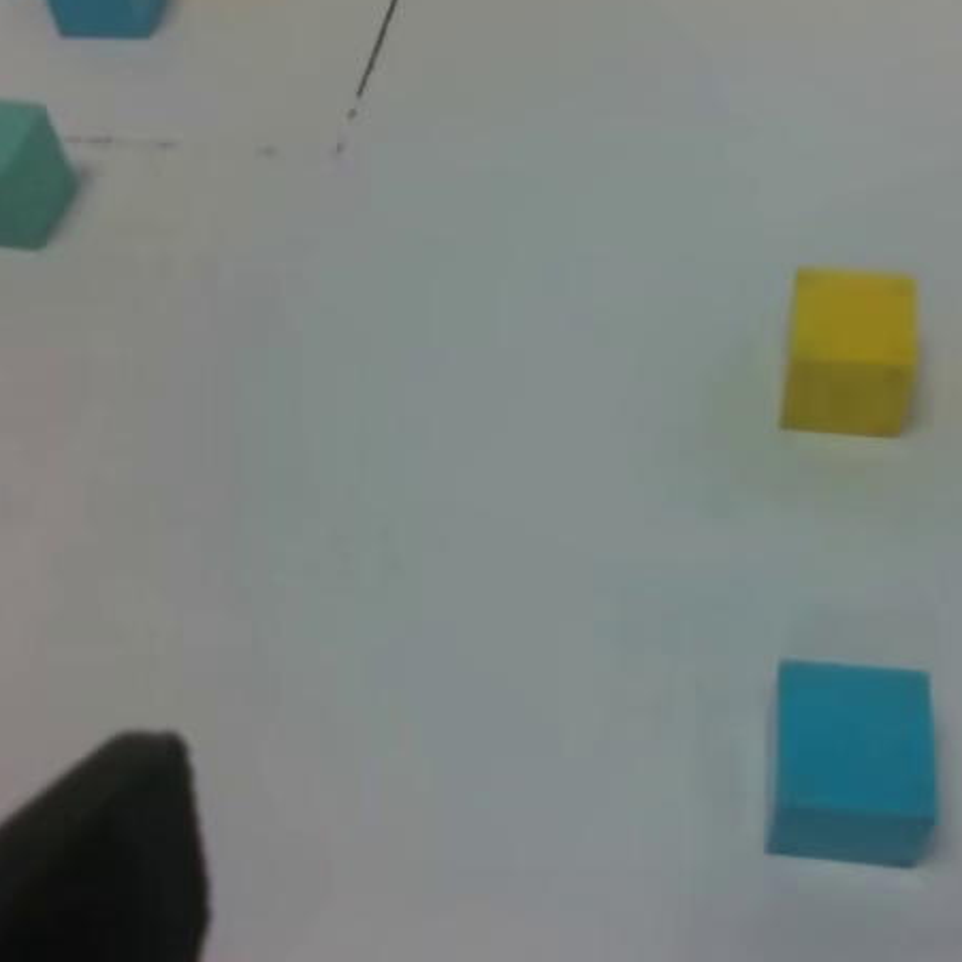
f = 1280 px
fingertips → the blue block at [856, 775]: 22 cm
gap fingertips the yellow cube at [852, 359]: 30 cm
